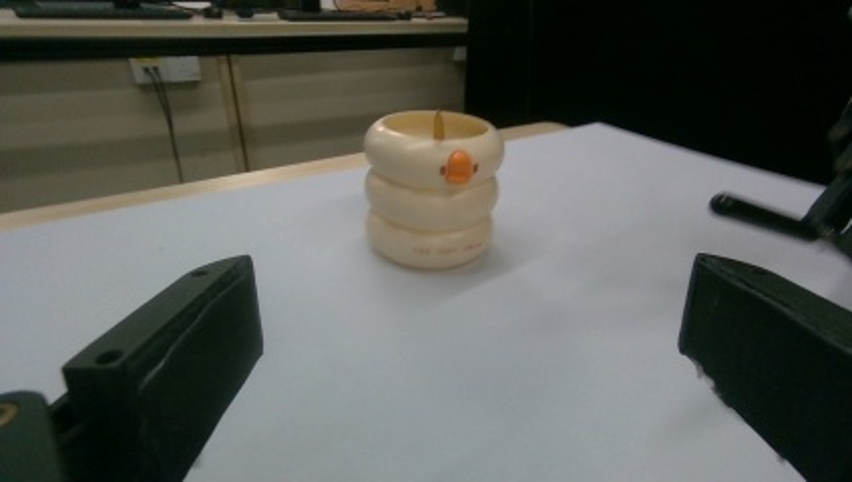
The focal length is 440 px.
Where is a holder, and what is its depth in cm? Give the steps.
Location: (433, 201)
Endpoints: (366, 189), (497, 189)
Span in pixels = 497 - 366 = 131 px
Physical span ≈ 9.6 cm
Distance = focal length * physical span / span in pixels = 440 * 9.6 / 131 = 32.2 cm
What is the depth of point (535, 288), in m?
0.316
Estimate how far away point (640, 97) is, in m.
1.199
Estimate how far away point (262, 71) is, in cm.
141.3
